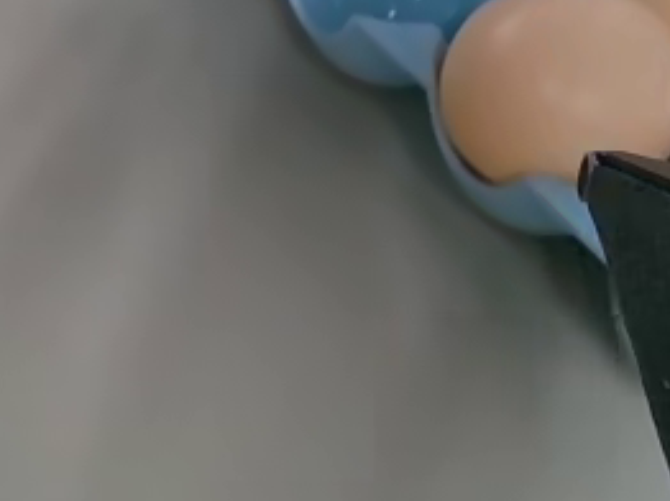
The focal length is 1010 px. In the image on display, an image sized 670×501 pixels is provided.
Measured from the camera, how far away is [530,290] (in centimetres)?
21.0

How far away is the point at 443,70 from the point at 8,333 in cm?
9.2

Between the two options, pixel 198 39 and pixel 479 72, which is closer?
pixel 479 72

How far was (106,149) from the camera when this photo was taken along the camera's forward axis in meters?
0.213

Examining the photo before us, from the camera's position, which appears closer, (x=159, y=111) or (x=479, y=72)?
(x=479, y=72)

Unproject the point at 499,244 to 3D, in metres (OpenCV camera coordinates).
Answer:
(0.033, -0.002, 0.215)

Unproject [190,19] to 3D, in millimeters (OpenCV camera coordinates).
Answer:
(-36, -58, 245)

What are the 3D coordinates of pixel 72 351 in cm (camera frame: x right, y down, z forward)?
(-4.7, 1.8, 18.2)

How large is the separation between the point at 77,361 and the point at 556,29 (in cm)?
10.2

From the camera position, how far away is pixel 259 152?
22.1cm

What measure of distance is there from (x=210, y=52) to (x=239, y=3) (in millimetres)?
21

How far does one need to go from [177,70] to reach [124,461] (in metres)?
0.099

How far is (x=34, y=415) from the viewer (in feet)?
0.569

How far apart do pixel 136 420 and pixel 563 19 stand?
0.331ft

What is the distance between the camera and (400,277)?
206 mm

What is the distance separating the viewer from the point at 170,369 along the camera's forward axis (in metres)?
0.183

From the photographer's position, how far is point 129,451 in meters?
0.173

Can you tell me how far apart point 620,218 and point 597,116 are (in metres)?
0.076

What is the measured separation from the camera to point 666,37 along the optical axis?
0.602 feet

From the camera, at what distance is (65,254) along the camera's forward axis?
0.194 m
